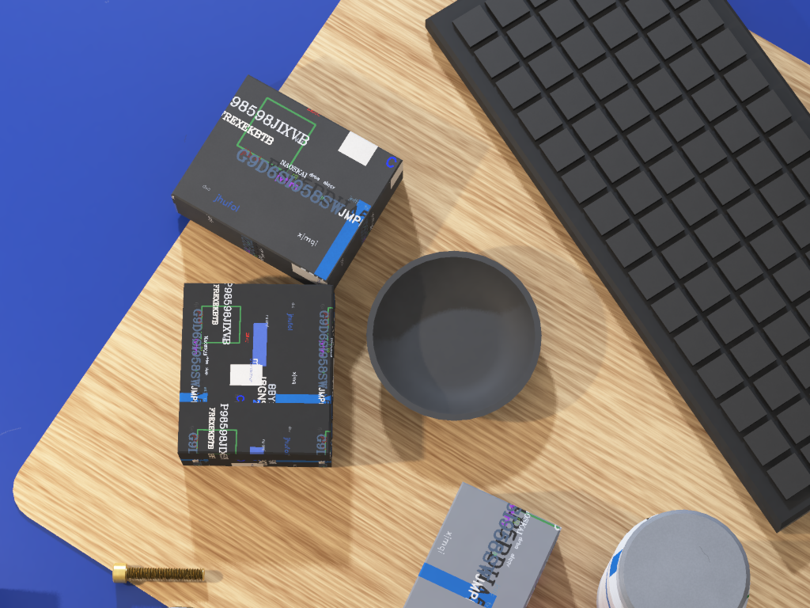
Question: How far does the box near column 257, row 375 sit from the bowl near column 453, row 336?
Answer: approximately 99 millimetres

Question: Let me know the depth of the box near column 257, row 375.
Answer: approximately 1106 millimetres

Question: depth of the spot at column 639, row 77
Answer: approximately 1162 millimetres

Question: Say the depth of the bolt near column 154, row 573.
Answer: approximately 1106 millimetres

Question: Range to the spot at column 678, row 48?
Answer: approximately 1163 millimetres

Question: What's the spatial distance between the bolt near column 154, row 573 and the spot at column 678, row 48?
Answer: approximately 357 millimetres

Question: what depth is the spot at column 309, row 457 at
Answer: approximately 1104 millimetres

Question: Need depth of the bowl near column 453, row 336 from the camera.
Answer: approximately 1139 millimetres

